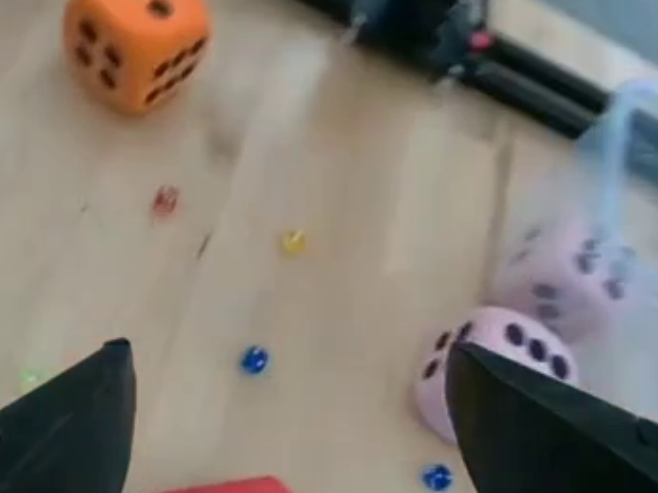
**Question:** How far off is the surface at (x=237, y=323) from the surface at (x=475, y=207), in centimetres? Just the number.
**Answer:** 26.4

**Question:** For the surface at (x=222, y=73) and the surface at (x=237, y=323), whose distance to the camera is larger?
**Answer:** surface at (x=222, y=73)

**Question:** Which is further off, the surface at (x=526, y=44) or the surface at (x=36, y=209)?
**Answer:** surface at (x=526, y=44)

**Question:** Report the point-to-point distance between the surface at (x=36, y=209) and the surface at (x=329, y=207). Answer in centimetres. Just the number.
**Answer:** 22.7

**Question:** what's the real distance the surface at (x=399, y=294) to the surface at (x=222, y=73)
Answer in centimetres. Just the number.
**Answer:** 23.7

